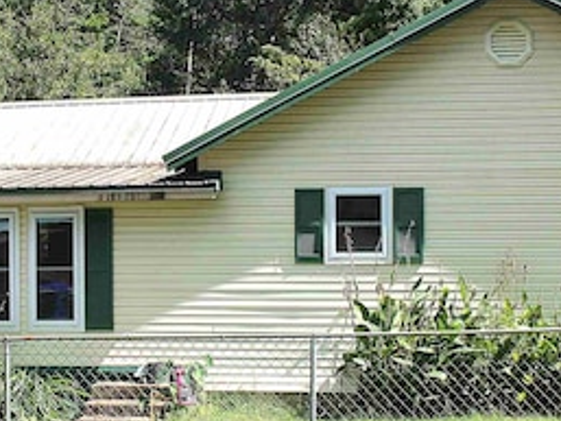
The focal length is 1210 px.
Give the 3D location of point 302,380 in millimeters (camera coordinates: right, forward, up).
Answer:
(269, 15169, -2131)

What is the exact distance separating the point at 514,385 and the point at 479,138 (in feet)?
10.0

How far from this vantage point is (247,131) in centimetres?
1519

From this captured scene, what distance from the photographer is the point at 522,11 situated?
49.5ft

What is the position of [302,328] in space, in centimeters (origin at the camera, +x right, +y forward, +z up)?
(27, 1502, -146)

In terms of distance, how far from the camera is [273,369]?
1530cm

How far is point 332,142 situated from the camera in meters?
15.2

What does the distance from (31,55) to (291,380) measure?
25446mm

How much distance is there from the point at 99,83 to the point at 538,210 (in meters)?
26.9

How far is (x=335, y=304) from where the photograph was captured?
15.0 meters

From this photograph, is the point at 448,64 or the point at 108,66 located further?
the point at 108,66

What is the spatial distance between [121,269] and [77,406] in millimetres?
1867

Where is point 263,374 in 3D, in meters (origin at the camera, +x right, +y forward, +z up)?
(-0.22, 15.23, -2.06)

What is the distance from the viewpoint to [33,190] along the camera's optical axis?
1474cm

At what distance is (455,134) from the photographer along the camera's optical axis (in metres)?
15.1

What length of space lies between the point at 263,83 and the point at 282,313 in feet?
71.5

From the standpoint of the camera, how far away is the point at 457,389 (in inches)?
556

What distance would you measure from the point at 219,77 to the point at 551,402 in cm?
2536

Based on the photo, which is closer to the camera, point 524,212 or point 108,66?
point 524,212

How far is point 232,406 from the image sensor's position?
47.6ft
